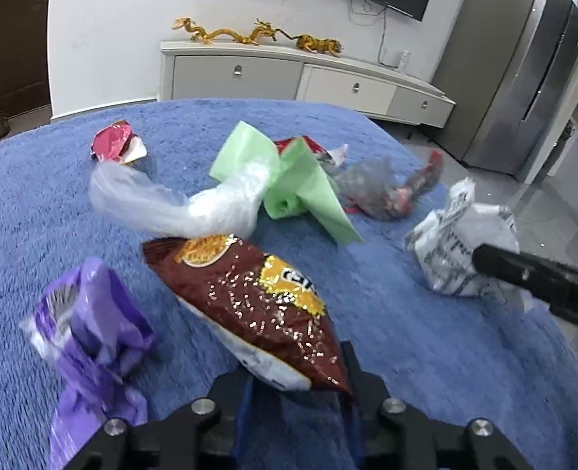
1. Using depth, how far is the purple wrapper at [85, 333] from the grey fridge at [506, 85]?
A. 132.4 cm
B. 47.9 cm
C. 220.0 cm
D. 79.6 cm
C. 220.0 cm
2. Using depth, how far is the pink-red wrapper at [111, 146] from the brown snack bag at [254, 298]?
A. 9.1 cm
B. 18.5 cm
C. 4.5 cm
B. 18.5 cm
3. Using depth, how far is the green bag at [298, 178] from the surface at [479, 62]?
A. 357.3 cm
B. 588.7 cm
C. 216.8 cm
C. 216.8 cm
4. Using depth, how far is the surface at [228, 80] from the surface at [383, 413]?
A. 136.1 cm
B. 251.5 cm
A. 136.1 cm
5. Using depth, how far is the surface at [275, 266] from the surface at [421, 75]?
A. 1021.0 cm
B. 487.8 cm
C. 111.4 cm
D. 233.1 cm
D. 233.1 cm
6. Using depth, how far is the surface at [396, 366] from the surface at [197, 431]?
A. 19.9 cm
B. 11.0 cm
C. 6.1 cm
B. 11.0 cm
